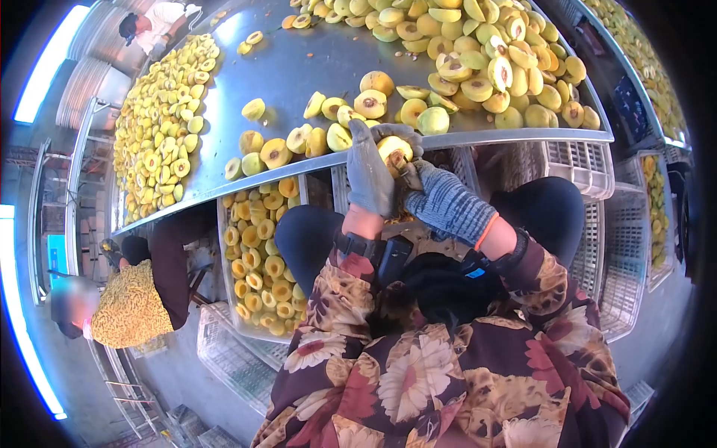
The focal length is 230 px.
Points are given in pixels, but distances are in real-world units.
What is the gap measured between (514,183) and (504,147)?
0.17 metres

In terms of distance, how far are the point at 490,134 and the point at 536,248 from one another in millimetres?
204

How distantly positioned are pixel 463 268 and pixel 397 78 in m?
0.41

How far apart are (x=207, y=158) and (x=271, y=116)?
0.834 ft

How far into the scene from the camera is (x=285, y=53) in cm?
50.1

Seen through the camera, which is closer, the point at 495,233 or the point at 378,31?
the point at 495,233

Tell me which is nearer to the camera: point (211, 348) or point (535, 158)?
point (535, 158)

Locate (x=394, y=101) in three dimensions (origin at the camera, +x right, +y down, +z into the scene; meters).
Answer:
(0.090, -0.257, 0.421)

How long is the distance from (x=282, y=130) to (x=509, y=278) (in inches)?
20.81

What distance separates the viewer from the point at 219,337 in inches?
35.85

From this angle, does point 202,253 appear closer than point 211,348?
No

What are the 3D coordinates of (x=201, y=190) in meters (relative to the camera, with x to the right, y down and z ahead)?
(-0.447, -0.107, 0.579)

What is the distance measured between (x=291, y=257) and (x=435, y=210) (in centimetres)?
28.1

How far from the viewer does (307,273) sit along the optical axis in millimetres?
422

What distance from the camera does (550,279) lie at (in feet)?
0.64

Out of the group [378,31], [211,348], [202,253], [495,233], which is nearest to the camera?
[495,233]

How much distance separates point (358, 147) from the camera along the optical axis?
0.26 metres

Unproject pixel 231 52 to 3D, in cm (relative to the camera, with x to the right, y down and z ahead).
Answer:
(-43.9, -64.0, 57.9)

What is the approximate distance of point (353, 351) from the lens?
271 mm

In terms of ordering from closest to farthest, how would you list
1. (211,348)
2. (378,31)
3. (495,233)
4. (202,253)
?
(495,233)
(378,31)
(211,348)
(202,253)

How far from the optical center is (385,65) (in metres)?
0.42

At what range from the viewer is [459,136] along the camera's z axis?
32.7 centimetres

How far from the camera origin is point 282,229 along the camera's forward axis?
0.41 m
